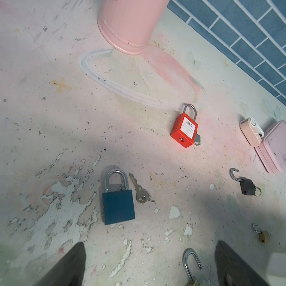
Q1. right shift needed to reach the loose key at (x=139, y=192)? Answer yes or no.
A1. no

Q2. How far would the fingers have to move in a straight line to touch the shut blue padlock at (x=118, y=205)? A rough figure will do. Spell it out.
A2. eleven centimetres

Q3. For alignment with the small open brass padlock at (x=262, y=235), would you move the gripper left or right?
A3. right

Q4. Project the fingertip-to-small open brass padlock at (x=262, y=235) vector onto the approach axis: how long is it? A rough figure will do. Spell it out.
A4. sixteen centimetres

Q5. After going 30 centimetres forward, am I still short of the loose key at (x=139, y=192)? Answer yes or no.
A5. no

